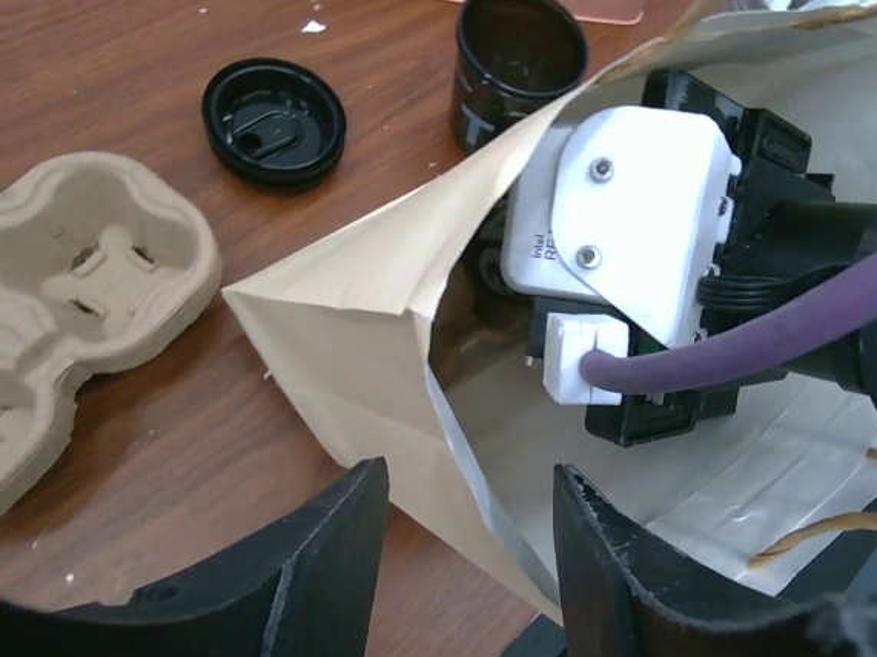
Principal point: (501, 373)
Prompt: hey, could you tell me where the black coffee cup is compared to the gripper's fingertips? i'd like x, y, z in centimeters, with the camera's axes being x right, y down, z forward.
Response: (2.2, -26.0, 28.1)

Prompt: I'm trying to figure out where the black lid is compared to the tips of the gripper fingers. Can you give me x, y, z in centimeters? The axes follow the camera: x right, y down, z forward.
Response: (-14.7, -19.8, 25.7)

